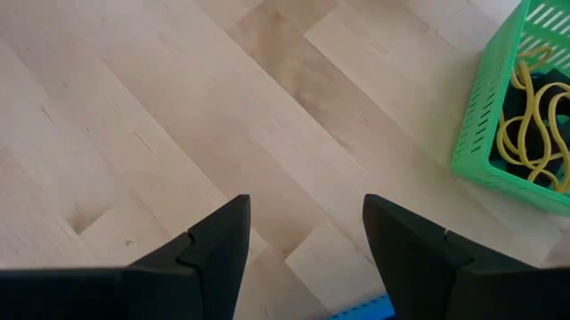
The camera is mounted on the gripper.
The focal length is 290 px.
Question: Needed: the hand-frame displacement taking the fingertips to the green basket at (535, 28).
a. 18.9 cm to the left / 7.3 cm down / 15.5 cm forward
b. 18.9 cm to the left / 7.3 cm up / 15.5 cm forward
c. 18.9 cm to the right / 7.3 cm down / 15.5 cm forward
d. 18.9 cm to the right / 7.3 cm up / 15.5 cm forward
Answer: d

